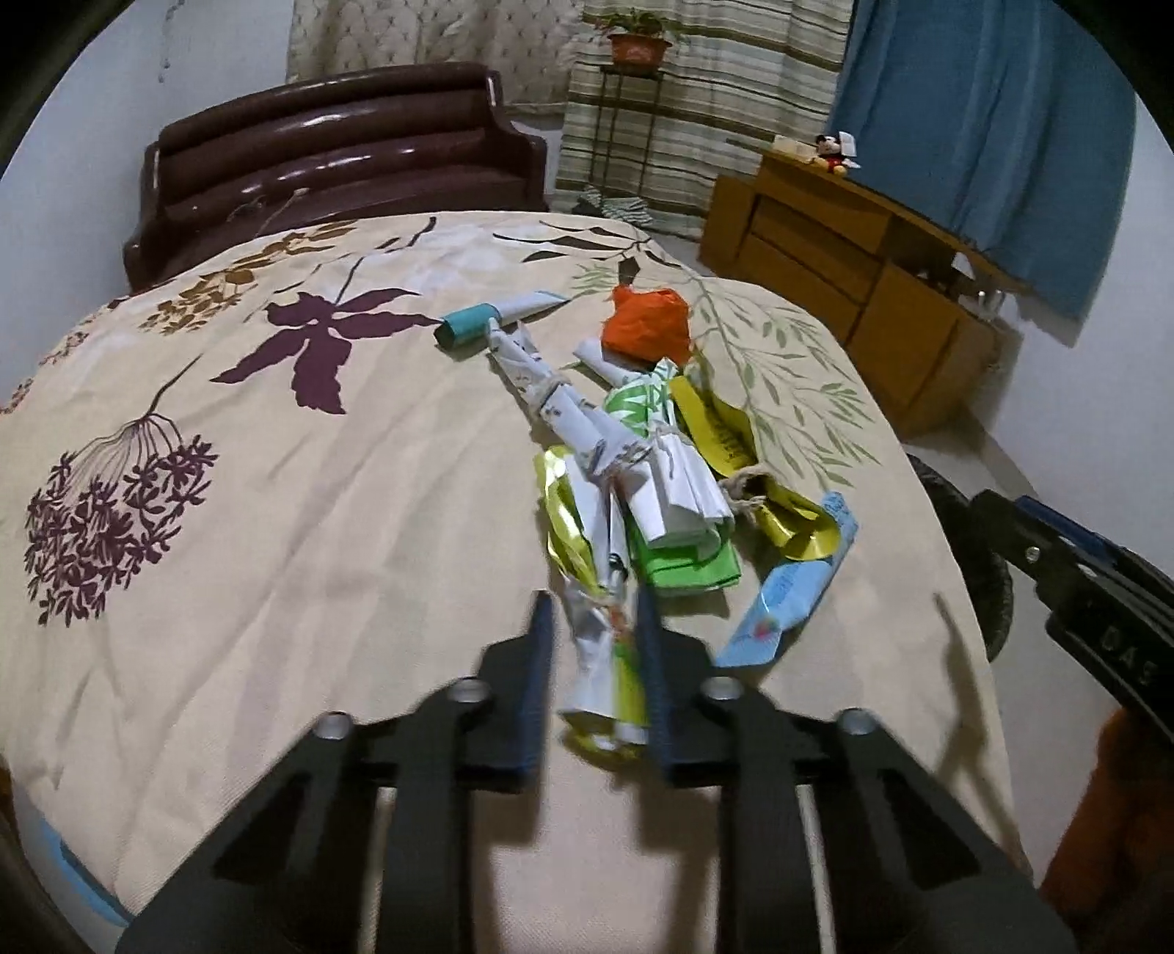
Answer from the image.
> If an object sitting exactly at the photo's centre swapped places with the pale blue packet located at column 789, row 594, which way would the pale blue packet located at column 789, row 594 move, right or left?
Left
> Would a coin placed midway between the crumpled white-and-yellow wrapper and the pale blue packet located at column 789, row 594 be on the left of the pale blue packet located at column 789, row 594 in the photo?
Yes
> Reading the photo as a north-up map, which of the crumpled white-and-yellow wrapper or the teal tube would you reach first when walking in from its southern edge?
The crumpled white-and-yellow wrapper
